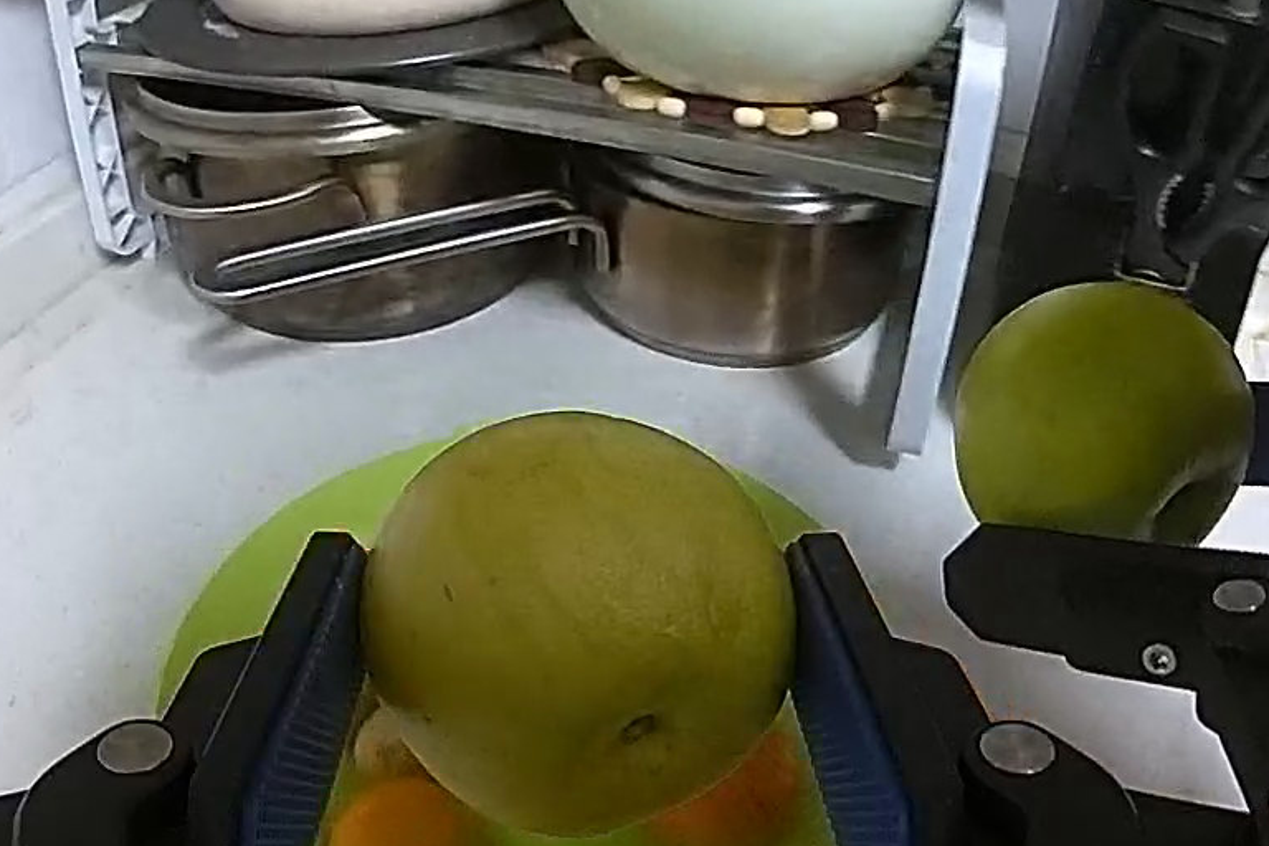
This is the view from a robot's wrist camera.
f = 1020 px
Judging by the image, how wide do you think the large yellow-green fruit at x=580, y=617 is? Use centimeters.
roughly 4.6 cm
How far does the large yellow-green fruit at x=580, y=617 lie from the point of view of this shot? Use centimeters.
roughly 9.6 cm
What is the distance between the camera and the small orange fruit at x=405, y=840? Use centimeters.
roughly 22.0 cm
